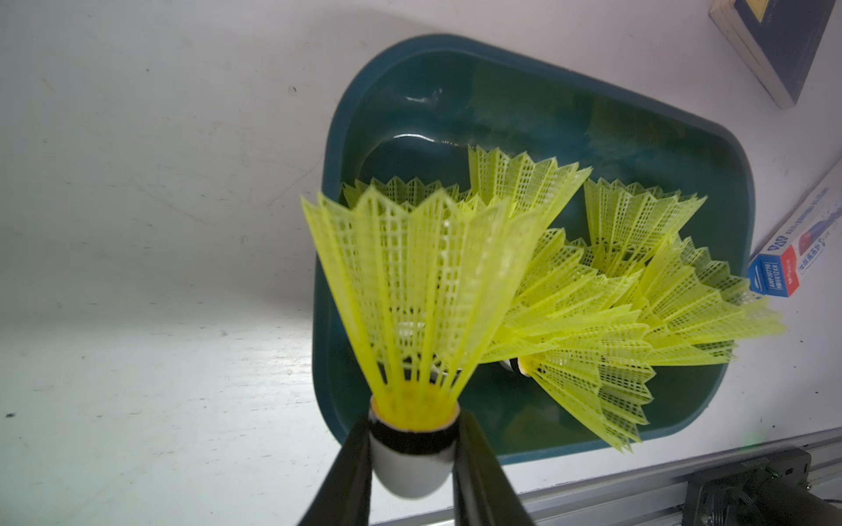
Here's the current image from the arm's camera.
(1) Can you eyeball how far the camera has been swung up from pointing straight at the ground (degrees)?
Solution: 20
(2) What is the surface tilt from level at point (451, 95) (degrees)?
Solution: 77
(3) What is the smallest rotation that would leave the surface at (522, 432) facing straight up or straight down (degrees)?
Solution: 77
